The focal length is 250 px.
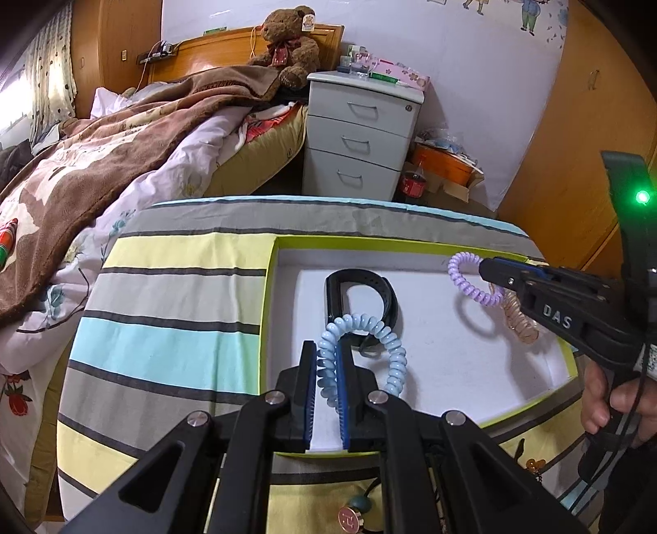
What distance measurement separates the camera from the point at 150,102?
698 mm

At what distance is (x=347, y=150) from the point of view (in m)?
0.84

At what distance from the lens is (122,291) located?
175mm

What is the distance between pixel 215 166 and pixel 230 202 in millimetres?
371

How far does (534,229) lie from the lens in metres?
0.74

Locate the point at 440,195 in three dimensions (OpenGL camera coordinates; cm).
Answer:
(52.9, 39.8, -102.1)

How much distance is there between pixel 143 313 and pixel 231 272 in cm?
8.5

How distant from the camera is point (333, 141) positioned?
831mm

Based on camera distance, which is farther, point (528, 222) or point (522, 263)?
point (528, 222)

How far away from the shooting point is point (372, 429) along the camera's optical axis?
70mm

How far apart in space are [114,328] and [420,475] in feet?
0.74

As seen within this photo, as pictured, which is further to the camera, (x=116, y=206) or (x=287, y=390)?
(x=116, y=206)

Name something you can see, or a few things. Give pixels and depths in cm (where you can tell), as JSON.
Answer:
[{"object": "bead charm", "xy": [353, 512]}, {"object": "clear amber coil bracelet", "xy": [521, 324]}, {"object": "purple coil bracelet", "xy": [462, 282]}, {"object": "striped tablecloth", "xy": [172, 287], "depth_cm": 18.5}, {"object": "black wristband", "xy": [361, 294], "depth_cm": 20.1}, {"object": "light blue coil bracelet", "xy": [394, 349]}]

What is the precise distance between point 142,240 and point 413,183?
98.7cm

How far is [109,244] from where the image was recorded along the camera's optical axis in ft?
0.97

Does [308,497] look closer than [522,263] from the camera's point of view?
Yes

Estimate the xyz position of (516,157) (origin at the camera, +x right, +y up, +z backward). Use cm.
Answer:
(100.7, 65.6, -91.8)

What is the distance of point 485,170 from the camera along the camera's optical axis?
1056mm
